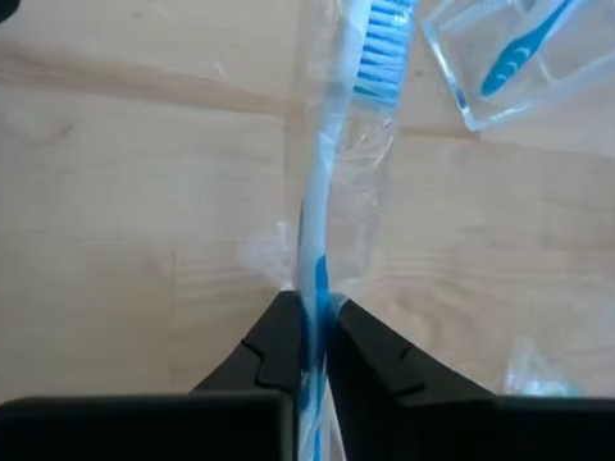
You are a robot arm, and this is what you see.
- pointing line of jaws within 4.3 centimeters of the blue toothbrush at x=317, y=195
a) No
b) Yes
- b
